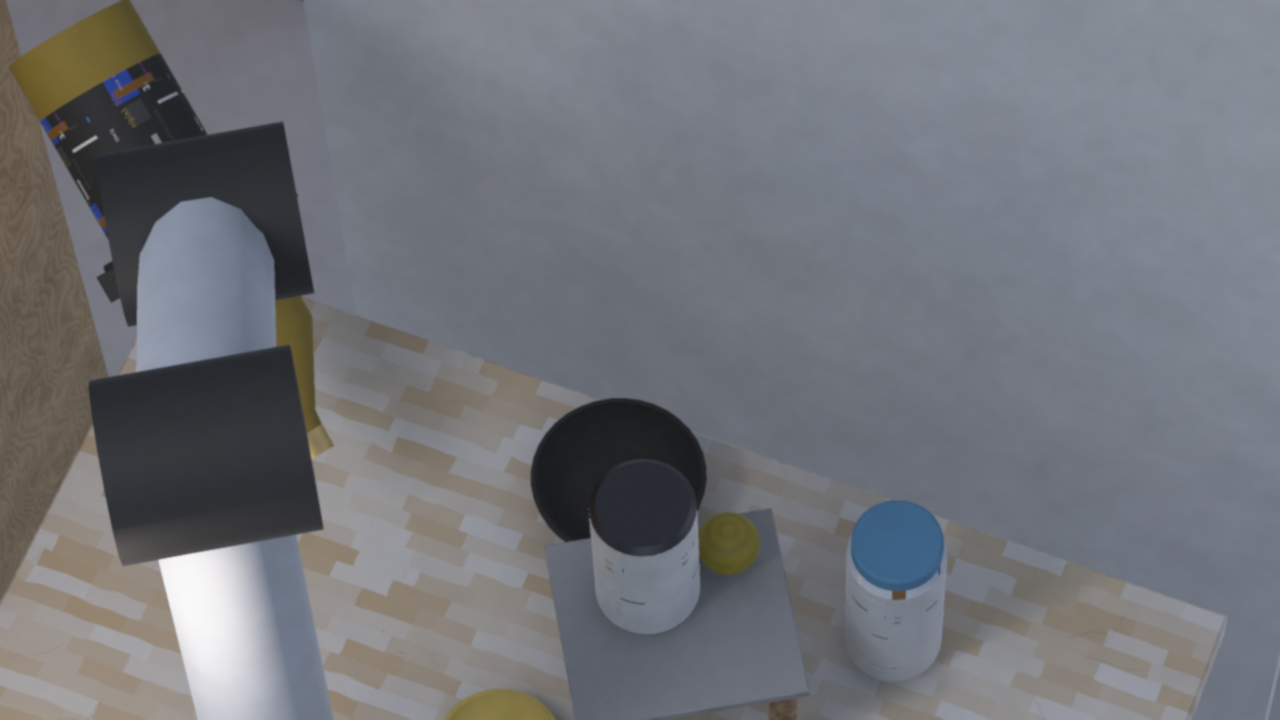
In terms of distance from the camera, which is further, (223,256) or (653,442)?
(653,442)

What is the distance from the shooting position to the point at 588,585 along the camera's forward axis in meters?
2.94

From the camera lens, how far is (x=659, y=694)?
2908 millimetres

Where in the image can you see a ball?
(728, 543)

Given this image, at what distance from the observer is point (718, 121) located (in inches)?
127.01

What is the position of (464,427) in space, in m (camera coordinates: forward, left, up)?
(3.123, 0.118, -0.045)

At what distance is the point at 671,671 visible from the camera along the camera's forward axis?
9.563 ft

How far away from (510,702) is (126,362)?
0.37 meters

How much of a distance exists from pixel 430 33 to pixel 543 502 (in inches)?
15.55

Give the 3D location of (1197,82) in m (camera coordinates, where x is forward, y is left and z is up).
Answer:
(2.946, -0.353, 0.176)

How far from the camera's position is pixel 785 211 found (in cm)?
329.8

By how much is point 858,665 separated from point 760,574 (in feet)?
0.39

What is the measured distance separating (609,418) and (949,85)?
0.32m

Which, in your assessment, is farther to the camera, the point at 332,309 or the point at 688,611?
the point at 332,309

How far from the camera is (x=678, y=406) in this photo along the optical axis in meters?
3.63

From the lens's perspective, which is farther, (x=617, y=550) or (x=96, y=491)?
(x=96, y=491)

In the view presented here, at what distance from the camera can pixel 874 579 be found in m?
2.90

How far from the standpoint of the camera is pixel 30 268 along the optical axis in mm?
3207
